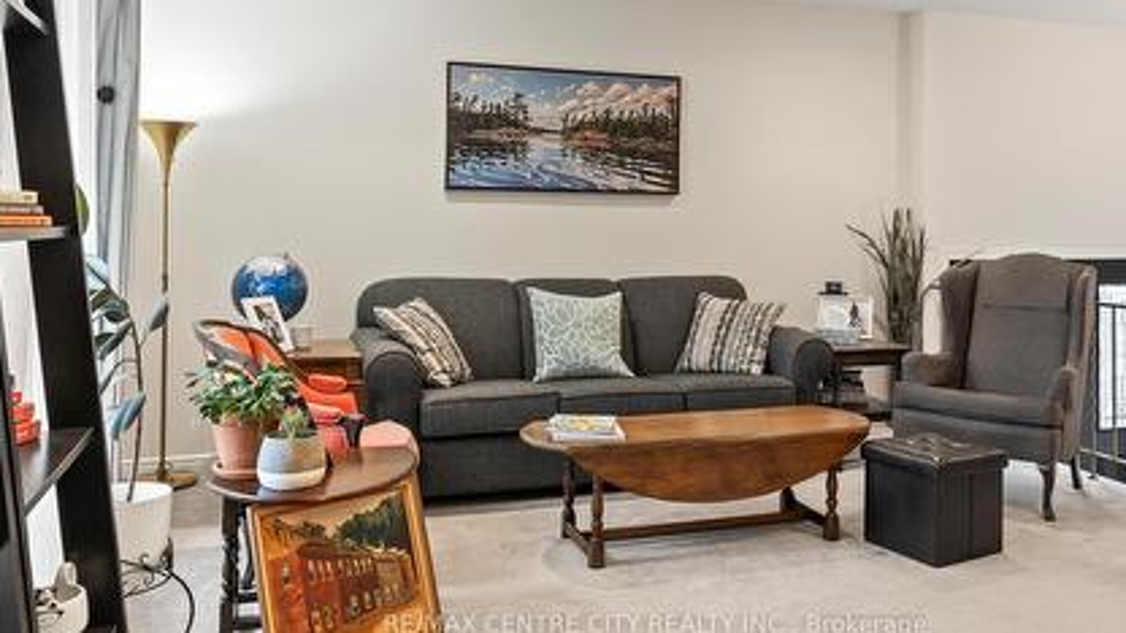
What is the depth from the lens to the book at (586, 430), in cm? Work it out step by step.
Edges: (546, 428), (622, 428)
Physical size across the view ≈ 25.5 cm
Size in pixels = 622 − 546 = 76 px
Focal length ≈ 980 px
Depth = focal length × physical size ÷ size in pixels = 980 × 25.5 ÷ 76 = 328.8 cm
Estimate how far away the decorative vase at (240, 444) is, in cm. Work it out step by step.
Edges: (236, 418), (236, 478)
Physical size across the view ≈ 15.7 cm
Size in pixels = 478 − 418 = 60 px
Depth = focal length × physical size ÷ size in pixels = 980 × 15.7 ÷ 60 = 256.4 cm
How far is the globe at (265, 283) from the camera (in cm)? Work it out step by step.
Edges: (230, 288), (309, 288)
Physical size across the view ≈ 34.2 cm
Size in pixels = 309 − 230 = 79 px
Depth = focal length × physical size ÷ size in pixels = 980 × 34.2 ÷ 79 = 424.3 cm
